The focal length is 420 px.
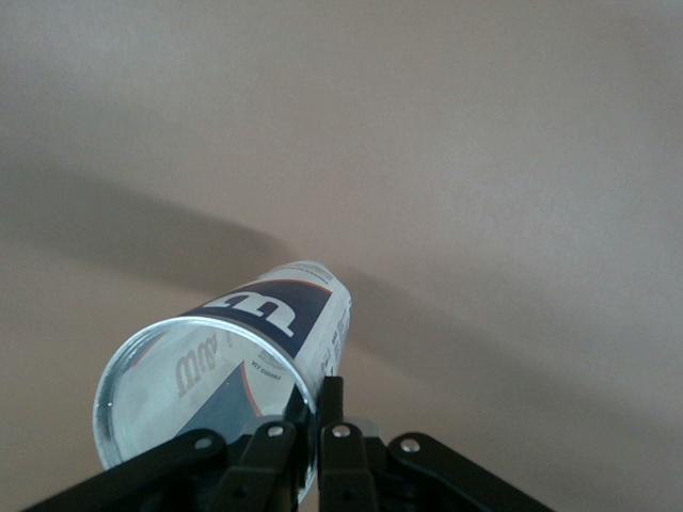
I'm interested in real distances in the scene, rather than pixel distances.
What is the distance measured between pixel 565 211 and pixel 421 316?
0.598 ft

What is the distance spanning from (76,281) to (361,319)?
0.942ft

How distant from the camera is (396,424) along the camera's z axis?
0.47m

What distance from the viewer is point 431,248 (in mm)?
421

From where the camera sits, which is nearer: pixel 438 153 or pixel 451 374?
pixel 438 153

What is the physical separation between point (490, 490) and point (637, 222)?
44.2 centimetres

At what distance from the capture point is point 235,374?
20.6 cm

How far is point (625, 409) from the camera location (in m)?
0.48

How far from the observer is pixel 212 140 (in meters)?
0.38

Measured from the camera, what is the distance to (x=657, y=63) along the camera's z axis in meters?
0.39

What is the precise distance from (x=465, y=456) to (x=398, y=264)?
9.85 inches

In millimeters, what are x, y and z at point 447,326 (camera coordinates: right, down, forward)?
(110, 71, 443)

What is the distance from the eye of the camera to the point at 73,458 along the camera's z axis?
450 mm

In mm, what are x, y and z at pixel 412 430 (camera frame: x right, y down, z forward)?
(77, 194, 469)

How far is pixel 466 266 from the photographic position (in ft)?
1.40

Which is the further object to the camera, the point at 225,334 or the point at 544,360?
the point at 544,360

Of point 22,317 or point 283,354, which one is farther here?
point 22,317
